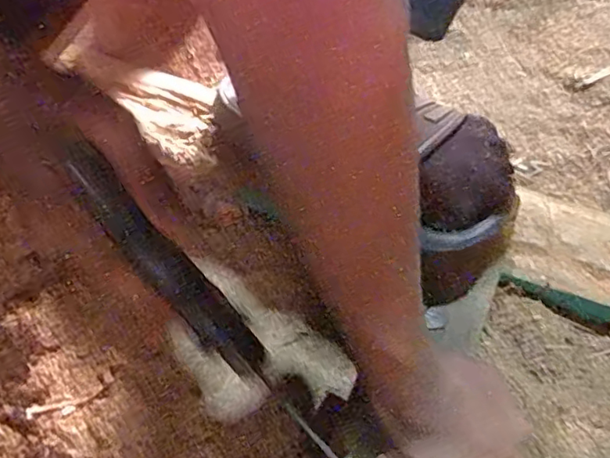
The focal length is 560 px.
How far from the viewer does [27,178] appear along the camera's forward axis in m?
0.484

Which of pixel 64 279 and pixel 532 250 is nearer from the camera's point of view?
pixel 532 250

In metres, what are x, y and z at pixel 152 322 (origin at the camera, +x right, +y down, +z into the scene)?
(-0.127, 0.079, 0.475)

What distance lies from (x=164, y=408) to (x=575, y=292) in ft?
1.093

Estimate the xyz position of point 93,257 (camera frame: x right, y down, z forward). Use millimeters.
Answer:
(-177, 24, 483)

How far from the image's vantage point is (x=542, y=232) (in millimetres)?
435

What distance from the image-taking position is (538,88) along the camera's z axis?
54.7 centimetres

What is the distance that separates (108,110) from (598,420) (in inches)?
17.91

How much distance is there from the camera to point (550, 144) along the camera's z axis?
51.5cm

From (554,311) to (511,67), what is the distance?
0.877 feet

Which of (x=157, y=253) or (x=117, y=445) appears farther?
(x=157, y=253)

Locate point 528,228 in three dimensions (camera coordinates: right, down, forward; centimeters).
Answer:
(17.7, 0.0, 43.7)

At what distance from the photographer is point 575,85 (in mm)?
533

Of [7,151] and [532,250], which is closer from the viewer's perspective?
[532,250]

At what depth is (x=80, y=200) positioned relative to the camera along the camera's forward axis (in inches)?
19.19

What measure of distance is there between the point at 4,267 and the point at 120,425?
16.3 cm

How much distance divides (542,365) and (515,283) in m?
0.063

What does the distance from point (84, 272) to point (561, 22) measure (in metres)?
0.523

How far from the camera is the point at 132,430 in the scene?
0.445m

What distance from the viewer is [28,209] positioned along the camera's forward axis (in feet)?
1.586

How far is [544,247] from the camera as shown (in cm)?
42.8
